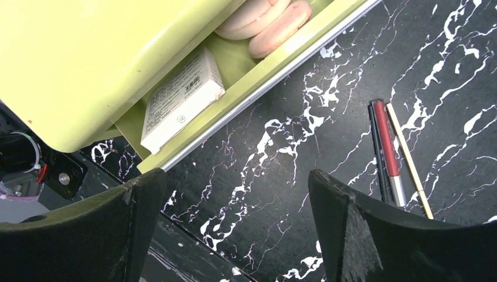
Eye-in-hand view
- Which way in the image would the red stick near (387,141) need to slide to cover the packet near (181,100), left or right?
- left
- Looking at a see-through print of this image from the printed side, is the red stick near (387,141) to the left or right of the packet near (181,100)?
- right
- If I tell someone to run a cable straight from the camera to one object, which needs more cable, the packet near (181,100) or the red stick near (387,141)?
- the red stick
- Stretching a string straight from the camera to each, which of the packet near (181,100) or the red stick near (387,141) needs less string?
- the packet
